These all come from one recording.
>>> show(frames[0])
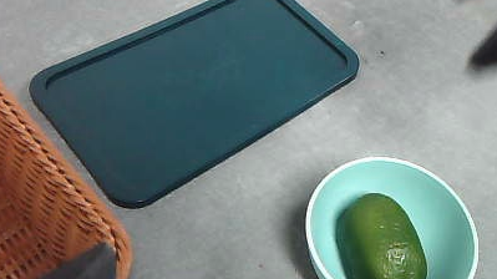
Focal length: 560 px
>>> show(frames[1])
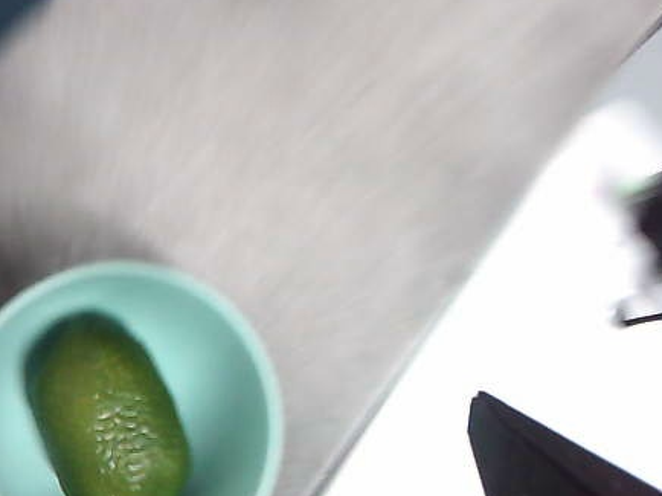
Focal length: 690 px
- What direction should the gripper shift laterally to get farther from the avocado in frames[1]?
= right
